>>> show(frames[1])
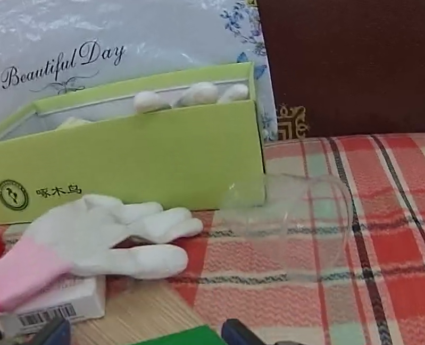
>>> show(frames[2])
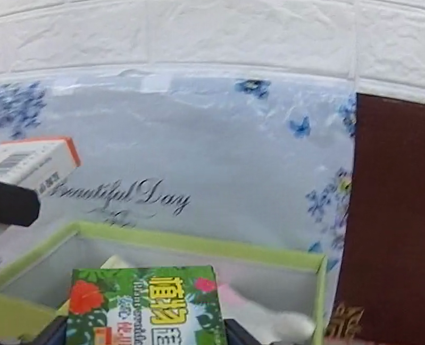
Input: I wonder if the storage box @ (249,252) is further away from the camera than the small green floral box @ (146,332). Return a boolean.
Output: True
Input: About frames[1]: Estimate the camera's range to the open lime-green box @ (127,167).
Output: 0.315 m
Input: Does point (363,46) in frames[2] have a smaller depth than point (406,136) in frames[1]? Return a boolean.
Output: True
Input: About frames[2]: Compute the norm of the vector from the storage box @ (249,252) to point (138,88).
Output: 0.194 m
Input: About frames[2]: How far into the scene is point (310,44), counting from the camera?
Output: 0.352 m
